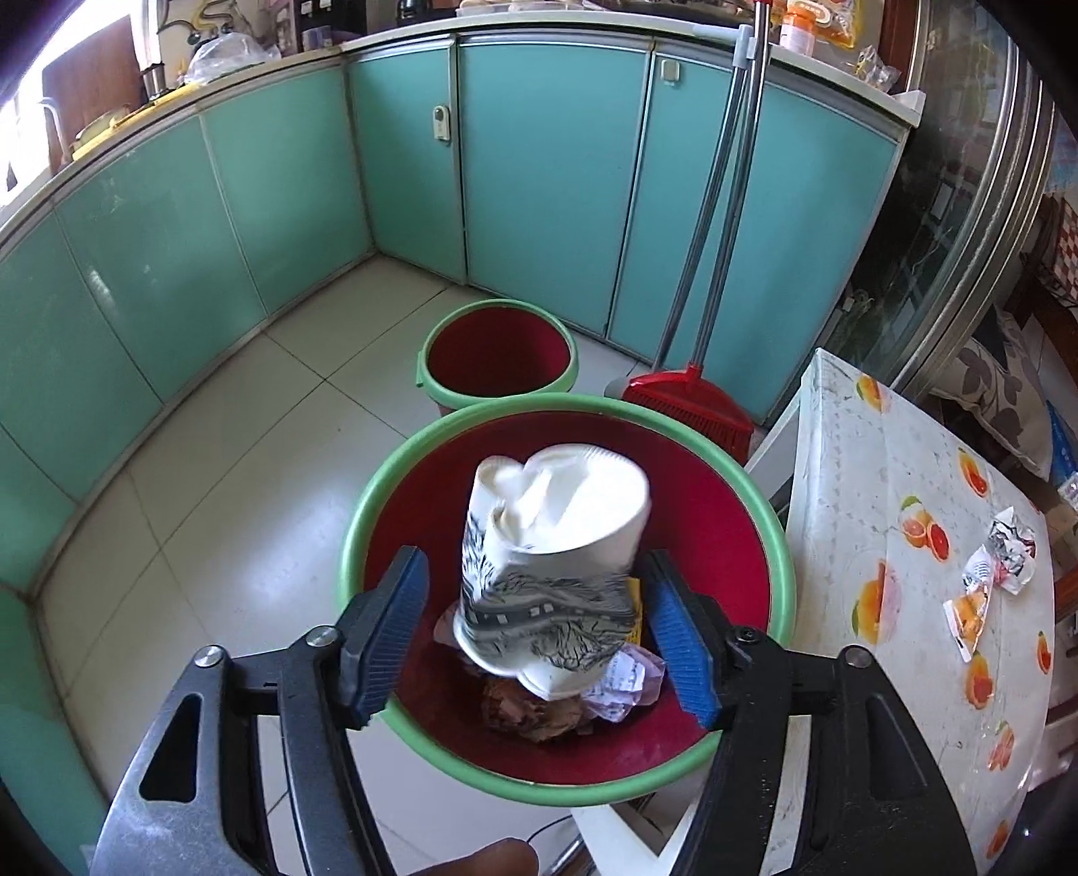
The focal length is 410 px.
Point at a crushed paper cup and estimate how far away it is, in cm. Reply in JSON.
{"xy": [549, 573], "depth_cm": 9.0}
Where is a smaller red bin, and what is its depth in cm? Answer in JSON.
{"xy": [497, 352], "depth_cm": 74.8}
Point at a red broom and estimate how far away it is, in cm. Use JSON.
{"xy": [686, 397], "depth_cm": 68.6}
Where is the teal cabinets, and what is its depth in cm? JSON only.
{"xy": [552, 168], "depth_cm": 69.9}
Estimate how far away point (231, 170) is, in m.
0.644
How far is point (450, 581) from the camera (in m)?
0.320
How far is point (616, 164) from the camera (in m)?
0.623
